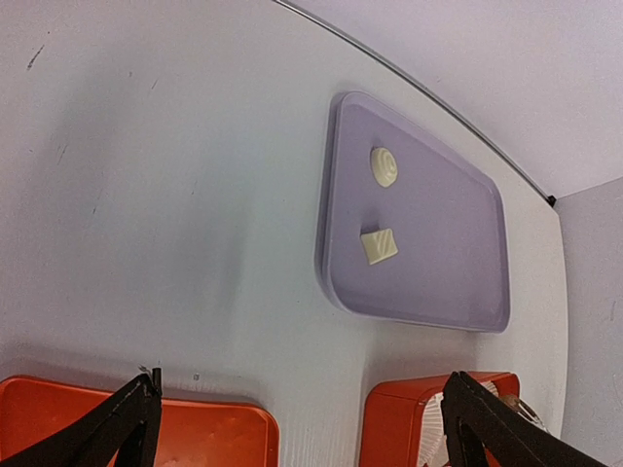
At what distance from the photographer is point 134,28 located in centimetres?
21.9

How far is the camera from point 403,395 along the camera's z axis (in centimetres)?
22.3

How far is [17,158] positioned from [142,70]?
0.115 metres

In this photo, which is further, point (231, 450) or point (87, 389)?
point (231, 450)

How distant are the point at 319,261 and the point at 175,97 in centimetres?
16.9

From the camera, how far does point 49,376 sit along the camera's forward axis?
141mm

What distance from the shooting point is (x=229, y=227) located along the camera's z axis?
8.88 inches

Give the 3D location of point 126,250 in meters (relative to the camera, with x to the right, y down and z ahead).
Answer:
(-0.109, 0.014, 0.186)

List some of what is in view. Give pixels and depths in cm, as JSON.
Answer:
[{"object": "purple tray", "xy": [447, 243], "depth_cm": 34.8}]

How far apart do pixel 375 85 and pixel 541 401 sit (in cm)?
59.1

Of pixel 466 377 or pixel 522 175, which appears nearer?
pixel 466 377

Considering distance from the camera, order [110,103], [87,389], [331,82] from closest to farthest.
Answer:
[87,389] < [110,103] < [331,82]

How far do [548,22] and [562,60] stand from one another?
77 mm

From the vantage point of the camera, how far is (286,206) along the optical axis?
25.3cm

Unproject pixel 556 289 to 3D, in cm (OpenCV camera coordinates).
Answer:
(52.8, 12.8, 54.2)

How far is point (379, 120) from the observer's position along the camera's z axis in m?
0.338

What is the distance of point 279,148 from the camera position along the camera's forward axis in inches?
10.39

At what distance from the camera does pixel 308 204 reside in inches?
10.43
